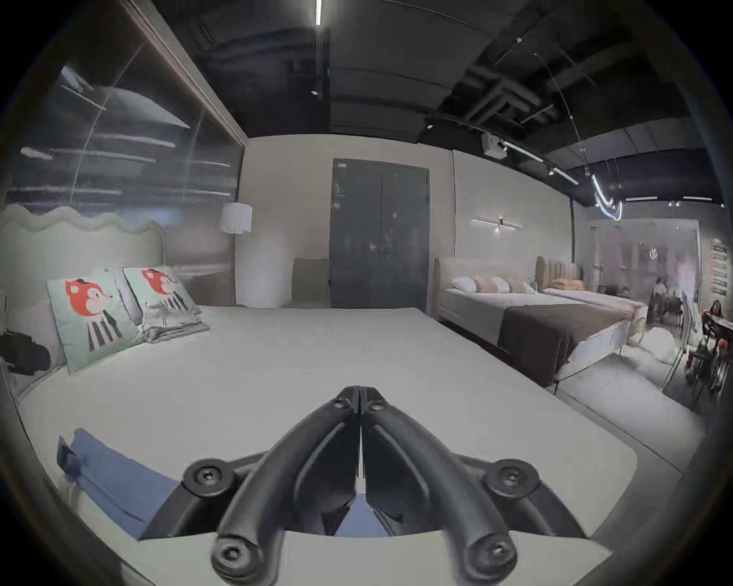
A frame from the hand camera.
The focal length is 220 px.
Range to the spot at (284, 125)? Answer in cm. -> 248cm
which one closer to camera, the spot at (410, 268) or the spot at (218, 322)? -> The spot at (218, 322)
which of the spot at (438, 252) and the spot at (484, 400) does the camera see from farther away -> The spot at (438, 252)
